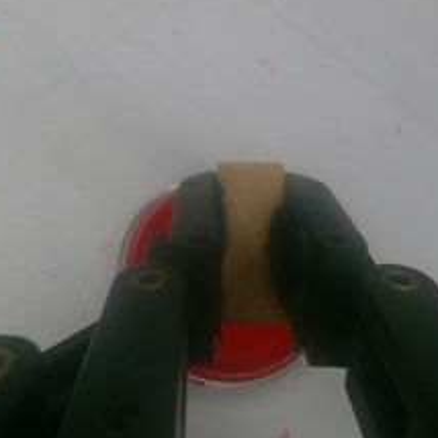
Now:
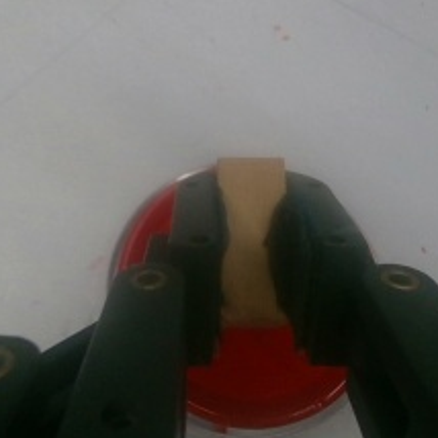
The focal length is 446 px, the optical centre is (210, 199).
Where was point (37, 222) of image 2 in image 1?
[58, 209]
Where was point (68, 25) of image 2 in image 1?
[88, 40]
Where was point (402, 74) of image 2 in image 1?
[364, 111]
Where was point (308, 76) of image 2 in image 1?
[288, 106]
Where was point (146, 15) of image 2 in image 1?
[156, 38]
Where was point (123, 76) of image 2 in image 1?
[134, 91]
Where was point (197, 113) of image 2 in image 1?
[195, 129]
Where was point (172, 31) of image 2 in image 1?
[178, 55]
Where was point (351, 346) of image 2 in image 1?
on the gripper
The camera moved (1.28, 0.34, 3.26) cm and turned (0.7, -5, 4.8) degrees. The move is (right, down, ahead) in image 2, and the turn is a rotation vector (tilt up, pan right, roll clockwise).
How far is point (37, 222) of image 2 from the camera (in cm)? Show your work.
Same point in image 1: (58, 209)
Lens distortion: small
Corrected for the turn = (58, 209) rotated by (-0.7, 5, -4.8) degrees = (102, 225)
Disparity in x = 102 - 37 = 65 px
Pixels from centre = 102 - 210 = -108 px
Depth = (focal length × move right - pixels from centre × move ahead) / disparity = (446 × 1.28 - (-108) × 3.26) / 65 = (570.88 - (-352.08)) / 65 = 922.96 / 65 = 14.2 cm
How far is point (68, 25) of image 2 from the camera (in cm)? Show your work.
Same point in image 1: (88, 40)
Lens distortion: small
Corrected for the turn = (88, 40) rotated by (-0.7, 5, -4.8) degrees = (117, 58)
Disparity in x = 117 - 68 = 49 px
Pixels from centre = 117 - 210 = -93 px
Depth = (focal length × move right - pixels from centre × move ahead) / disparity = (446 × 1.28 - (-93) × 3.26) / 49 = (570.88 - (-303.18)) / 49 = 874.06 / 49 = 17.8 cm
